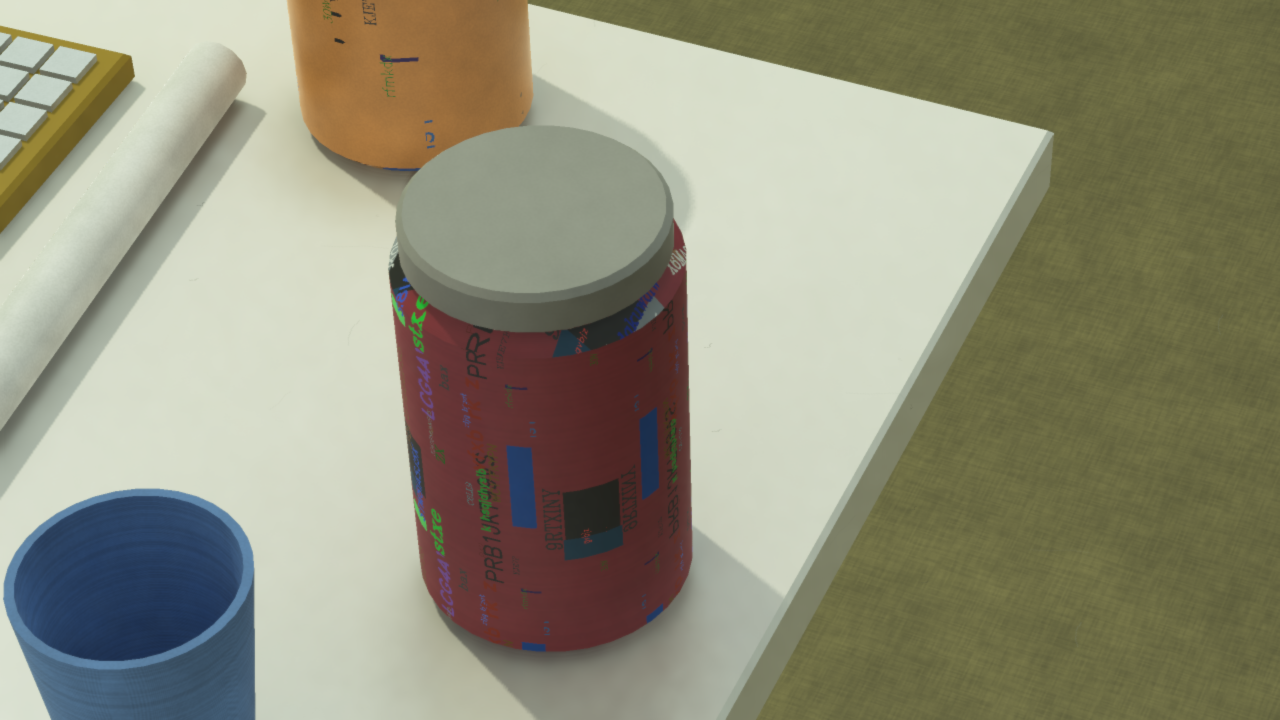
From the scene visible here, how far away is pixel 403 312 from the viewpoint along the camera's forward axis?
86.8 cm

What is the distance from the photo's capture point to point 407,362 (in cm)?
88.2

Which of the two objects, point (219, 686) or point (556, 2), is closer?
point (219, 686)

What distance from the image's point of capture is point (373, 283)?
107.5cm

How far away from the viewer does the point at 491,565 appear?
91.1 centimetres

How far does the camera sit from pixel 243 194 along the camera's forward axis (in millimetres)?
1115

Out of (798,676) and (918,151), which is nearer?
(918,151)

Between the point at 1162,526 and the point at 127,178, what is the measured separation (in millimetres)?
982

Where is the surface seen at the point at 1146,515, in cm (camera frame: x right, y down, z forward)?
(32.4, 10.0, 190.7)

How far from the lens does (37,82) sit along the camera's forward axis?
1.14m

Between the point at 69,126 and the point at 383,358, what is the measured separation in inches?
6.90

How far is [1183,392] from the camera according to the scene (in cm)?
199.2

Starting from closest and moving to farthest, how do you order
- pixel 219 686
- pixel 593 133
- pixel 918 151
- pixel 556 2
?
pixel 219 686, pixel 593 133, pixel 918 151, pixel 556 2

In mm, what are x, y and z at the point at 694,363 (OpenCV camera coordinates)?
(19, 1, 1039)

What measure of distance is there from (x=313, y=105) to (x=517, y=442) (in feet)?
0.94

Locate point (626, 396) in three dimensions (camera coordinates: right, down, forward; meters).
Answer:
(-0.004, 0.011, 0.870)

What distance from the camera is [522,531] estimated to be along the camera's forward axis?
0.90 m

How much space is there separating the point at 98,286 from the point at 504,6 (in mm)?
179

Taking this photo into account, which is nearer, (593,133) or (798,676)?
(593,133)

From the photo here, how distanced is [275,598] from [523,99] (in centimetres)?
25.4

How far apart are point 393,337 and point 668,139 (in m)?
0.15

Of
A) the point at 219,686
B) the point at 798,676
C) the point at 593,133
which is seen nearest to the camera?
the point at 219,686

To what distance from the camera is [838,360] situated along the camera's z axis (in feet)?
3.40
